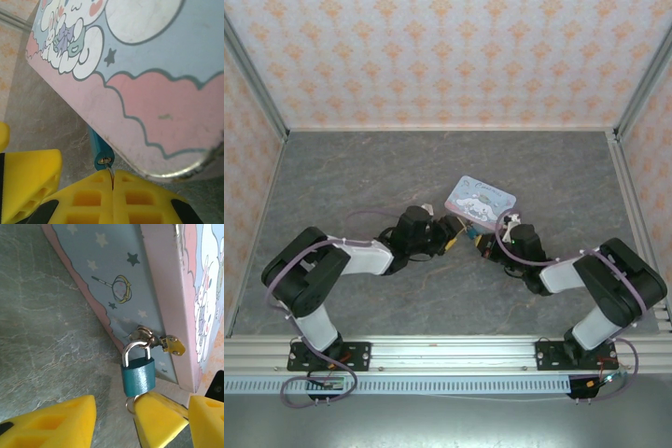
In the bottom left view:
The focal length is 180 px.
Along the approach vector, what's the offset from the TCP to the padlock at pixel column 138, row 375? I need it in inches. about 1.3 inches
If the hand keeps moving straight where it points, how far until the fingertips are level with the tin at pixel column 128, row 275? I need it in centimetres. about 2.5 centimetres
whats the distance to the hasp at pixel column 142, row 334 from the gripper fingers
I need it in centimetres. about 4.6 centimetres
